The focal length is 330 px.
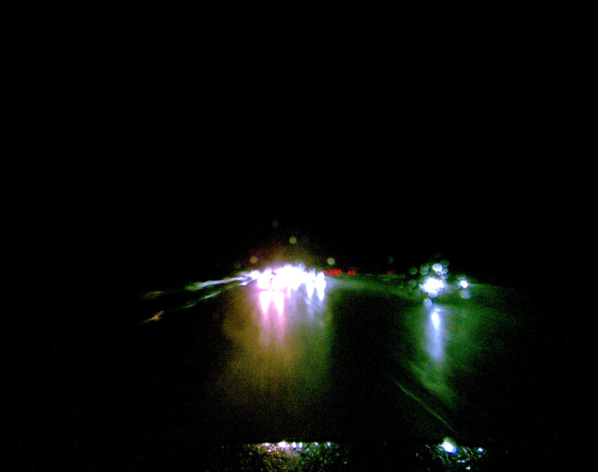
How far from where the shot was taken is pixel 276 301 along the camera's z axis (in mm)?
17309

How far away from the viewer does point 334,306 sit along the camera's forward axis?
14.5m

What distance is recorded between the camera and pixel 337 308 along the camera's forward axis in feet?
45.3

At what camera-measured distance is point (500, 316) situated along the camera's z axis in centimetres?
1072

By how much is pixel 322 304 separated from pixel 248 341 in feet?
25.7

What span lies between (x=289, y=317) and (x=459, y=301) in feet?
27.3

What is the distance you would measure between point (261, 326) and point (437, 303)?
871cm

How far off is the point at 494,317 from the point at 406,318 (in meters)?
2.64

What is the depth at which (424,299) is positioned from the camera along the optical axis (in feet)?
54.8

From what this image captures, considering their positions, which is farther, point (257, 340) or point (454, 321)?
point (454, 321)

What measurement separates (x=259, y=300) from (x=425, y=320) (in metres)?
10.2

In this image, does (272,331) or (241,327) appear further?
(241,327)

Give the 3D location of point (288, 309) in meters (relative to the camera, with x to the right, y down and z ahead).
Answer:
(-0.42, 3.09, 13.84)

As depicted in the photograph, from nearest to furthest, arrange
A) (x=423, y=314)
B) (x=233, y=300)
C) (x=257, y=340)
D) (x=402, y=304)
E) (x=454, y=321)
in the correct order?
(x=257, y=340), (x=454, y=321), (x=423, y=314), (x=402, y=304), (x=233, y=300)

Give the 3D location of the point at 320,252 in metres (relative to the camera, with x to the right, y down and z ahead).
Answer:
(0.22, 0.17, 3.49)

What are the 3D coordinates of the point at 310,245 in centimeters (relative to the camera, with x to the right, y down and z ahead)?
(12, 10, 342)

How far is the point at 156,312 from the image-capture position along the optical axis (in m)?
13.1

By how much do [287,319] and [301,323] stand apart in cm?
108

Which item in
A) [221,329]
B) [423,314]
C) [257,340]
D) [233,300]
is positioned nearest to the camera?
[257,340]

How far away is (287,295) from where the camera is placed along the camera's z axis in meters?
21.5

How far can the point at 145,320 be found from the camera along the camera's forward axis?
11749 millimetres

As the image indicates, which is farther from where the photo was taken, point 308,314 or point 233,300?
point 233,300

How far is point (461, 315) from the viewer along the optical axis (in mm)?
11082
